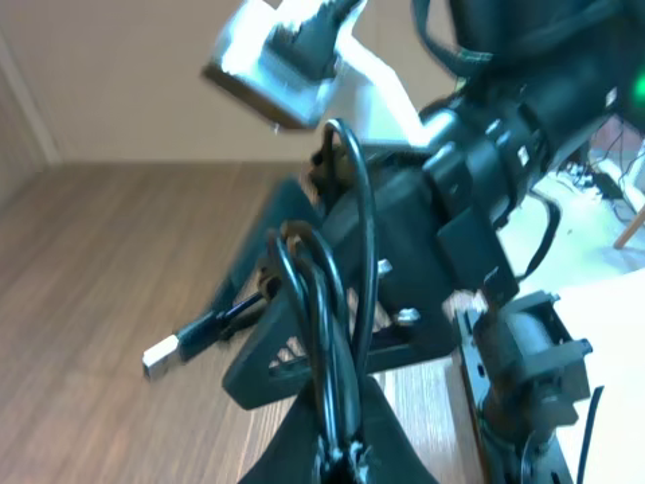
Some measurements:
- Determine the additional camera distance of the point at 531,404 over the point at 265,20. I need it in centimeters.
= 17.4
